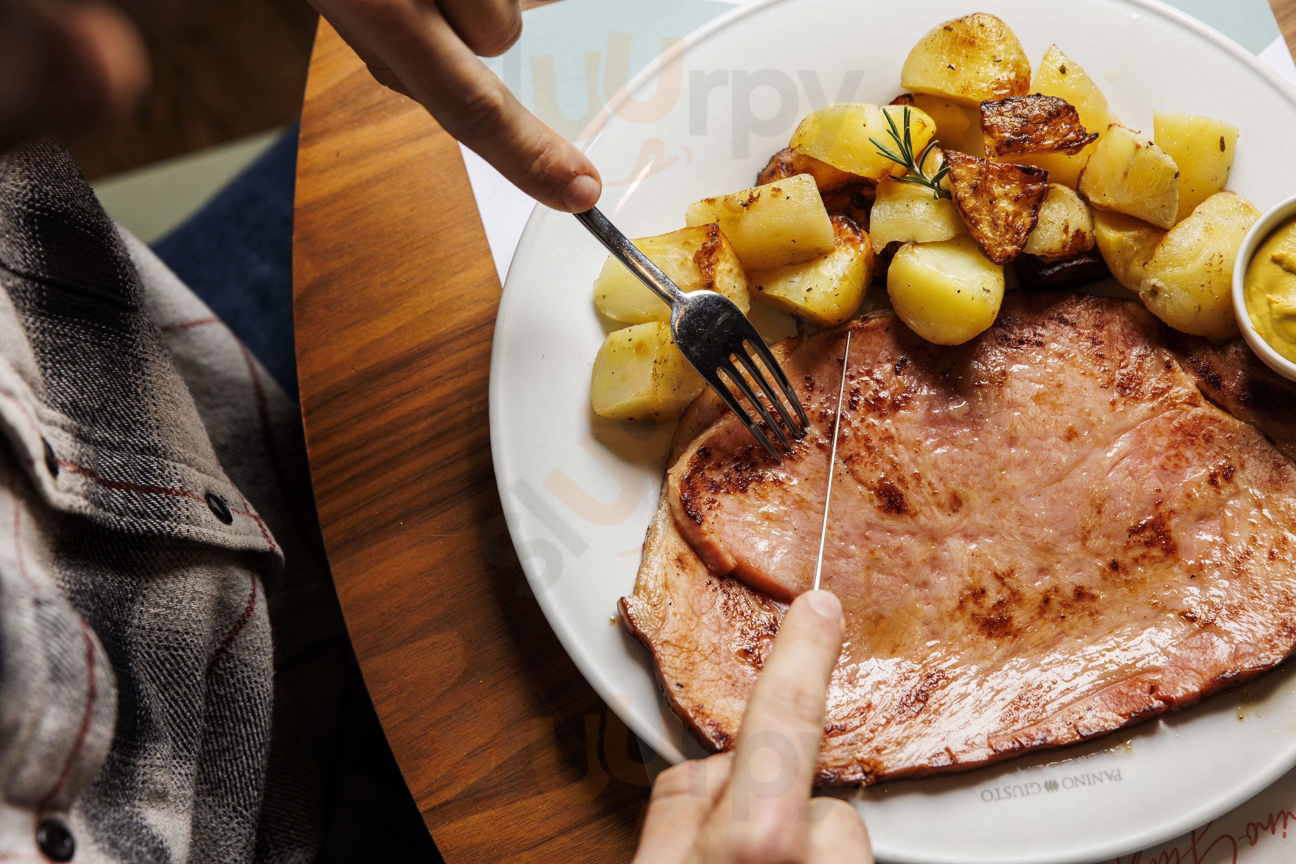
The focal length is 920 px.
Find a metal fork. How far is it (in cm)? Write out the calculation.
Pixel: (713, 340)
Edges: (594, 207), (801, 435)
Size in pixels = sqrt((801 - 594)**2 + (435 - 207)**2) = 308 px
Real size ~ 9.3 cm
Depth = focal length * real size / size in pixels = 920 * 9.3 / 308 = 27.8 cm
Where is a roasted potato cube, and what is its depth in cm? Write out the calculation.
Pixel: (682, 267)
Edges: (594, 297), (736, 255)
Size in pixels = sqrt((736 - 594)**2 + (297 - 255)**2) = 148 px
Real size ~ 4.7 cm
Depth = focal length * real size / size in pixels = 920 * 4.7 / 148 = 29.2 cm
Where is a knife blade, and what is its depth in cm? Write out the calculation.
Pixel: (833, 457)
Edges: (815, 589), (849, 330)
Size in pixels = sqrt((849 - 815)**2 + (589 - 330)**2) = 261 px
Real size ~ 8.3 cm
Depth = focal length * real size / size in pixels = 920 * 8.3 / 261 = 29.3 cm
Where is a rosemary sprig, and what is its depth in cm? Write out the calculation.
Pixel: (909, 158)
Edges: (883, 112), (945, 197)
Size in pixels = sqrt((945 - 883)**2 + (197 - 112)**2) = 105 px
Real size ~ 3.3 cm
Depth = focal length * real size / size in pixels = 920 * 3.3 / 105 = 28.9 cm
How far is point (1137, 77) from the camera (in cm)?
30.6
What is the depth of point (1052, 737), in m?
0.27
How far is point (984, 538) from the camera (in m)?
0.28
